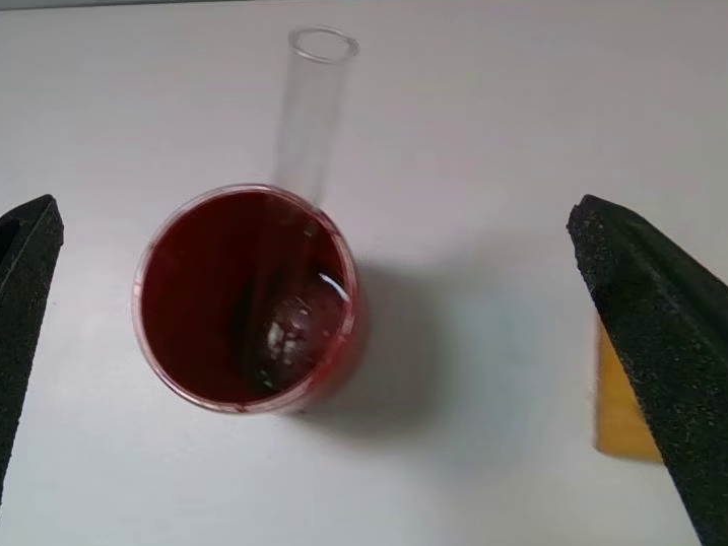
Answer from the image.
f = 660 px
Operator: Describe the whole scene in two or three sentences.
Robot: A red cup stands on a pale surface with a clear, open-ended tube leaning inside it and sticking out over the rim. Dark, rough-textured gripper fingers reach in from the left and right edges. Part of a flat orange-yellow object shows behind the right finger.
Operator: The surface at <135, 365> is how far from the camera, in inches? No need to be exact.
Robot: About 13 in.
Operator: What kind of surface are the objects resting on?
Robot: They are resting on a plain, smooth, whitish surface.
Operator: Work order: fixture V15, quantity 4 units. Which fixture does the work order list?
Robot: The work order lists fixture V15.
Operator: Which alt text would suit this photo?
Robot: A clear tube leaning in a red cup, seen from above between two dark gripper fingers.
